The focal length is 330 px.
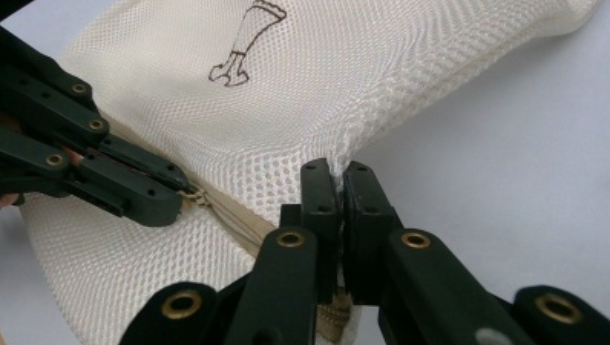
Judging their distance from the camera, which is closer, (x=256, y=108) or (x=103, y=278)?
(x=103, y=278)

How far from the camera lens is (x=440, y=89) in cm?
14.0

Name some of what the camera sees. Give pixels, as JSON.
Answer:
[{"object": "mesh laundry bag", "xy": [302, 91]}]

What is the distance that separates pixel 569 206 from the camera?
0.152 meters

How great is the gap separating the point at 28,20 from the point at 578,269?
0.580m

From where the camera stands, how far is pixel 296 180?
0.402 ft

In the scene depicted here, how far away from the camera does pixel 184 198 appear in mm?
149

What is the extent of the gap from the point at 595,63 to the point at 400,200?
140 mm

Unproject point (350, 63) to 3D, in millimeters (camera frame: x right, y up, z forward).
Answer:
(28, 67, 204)

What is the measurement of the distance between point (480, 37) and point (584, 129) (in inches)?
3.28

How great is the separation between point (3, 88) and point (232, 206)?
4.61 inches

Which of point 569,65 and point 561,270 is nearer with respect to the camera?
point 561,270

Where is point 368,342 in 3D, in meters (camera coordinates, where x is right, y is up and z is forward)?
(0.026, -0.071, 0.138)

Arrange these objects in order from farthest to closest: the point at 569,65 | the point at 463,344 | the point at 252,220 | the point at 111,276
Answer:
the point at 569,65, the point at 111,276, the point at 252,220, the point at 463,344

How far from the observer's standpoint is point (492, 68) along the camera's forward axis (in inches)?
8.00

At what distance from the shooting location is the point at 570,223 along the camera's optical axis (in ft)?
0.486

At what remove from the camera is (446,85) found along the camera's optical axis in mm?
141

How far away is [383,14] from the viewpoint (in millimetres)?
199
